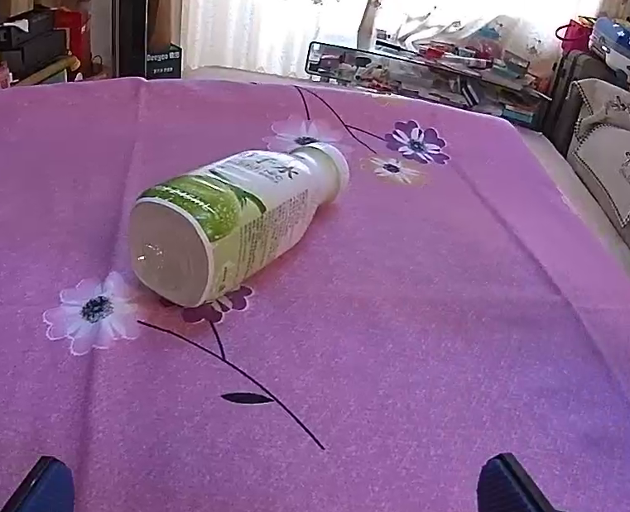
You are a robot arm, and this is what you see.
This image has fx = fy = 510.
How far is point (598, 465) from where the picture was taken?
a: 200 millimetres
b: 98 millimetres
a: 200 millimetres
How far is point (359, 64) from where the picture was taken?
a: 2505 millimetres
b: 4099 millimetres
a: 2505 millimetres
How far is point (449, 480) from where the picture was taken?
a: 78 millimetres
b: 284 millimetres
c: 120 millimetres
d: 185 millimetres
d: 185 millimetres
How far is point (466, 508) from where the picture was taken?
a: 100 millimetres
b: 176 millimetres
b: 176 millimetres
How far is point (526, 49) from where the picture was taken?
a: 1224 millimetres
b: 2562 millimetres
b: 2562 millimetres
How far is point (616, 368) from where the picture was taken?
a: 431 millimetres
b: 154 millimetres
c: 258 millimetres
c: 258 millimetres
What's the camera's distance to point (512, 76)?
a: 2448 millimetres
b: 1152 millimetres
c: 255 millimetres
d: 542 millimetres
a: 2448 millimetres
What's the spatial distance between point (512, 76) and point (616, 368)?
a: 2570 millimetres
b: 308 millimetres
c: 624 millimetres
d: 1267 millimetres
a: 2570 millimetres
